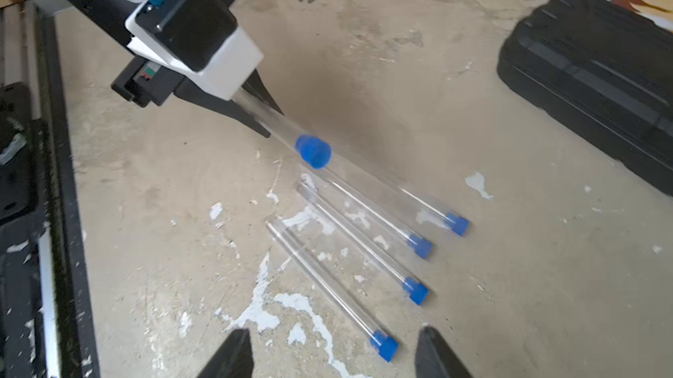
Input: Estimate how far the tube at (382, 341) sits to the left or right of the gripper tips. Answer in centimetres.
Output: right by 3.9
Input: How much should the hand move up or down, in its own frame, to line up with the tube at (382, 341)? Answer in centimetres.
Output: down by 15.6
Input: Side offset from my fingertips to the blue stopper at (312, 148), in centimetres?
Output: left by 1.3
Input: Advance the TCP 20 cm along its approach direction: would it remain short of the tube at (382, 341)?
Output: No.
